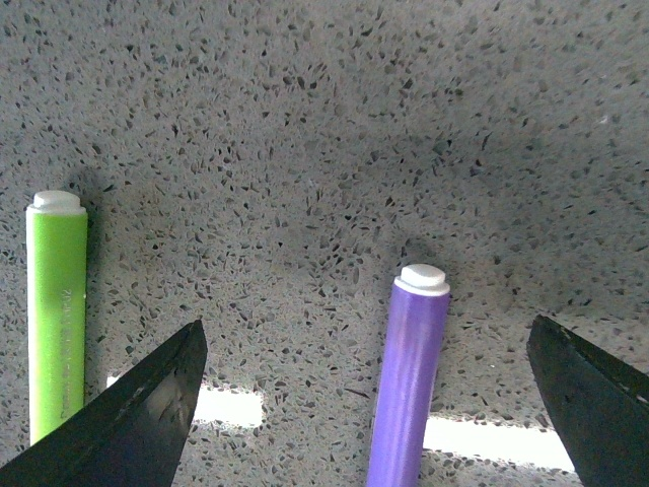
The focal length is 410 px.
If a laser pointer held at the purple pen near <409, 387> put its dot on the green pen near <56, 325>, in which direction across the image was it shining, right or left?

Left.

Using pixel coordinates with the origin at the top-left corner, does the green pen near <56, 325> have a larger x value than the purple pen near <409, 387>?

No.

